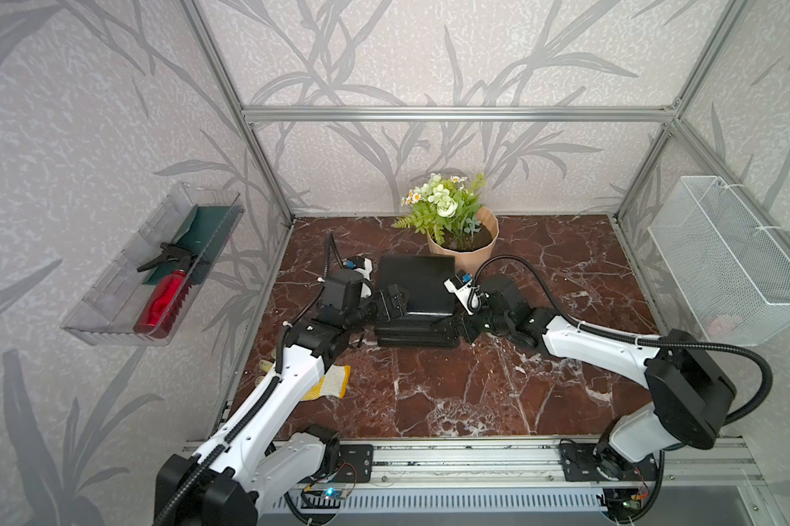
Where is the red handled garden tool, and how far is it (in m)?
(158, 316), 0.567 m
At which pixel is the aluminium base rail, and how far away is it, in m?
(392, 483), 0.730 m
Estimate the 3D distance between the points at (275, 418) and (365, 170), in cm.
82.1
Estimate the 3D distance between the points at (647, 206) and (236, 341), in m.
1.316
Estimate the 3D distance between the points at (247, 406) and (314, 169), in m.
0.824
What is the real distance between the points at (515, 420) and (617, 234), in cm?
74.0
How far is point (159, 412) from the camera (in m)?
0.715
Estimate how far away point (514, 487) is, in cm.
72.8
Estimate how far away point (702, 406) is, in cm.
44.0
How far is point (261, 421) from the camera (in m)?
0.445
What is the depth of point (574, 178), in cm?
116.5
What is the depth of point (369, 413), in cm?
82.1
